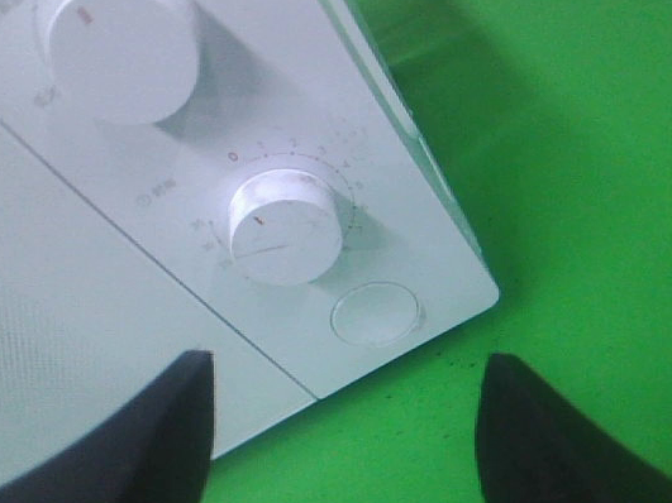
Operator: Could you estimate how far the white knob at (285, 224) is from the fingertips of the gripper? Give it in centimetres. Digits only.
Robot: 8.6
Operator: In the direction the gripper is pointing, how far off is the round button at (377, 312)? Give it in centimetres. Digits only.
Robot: 12.0
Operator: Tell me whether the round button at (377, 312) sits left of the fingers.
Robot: no
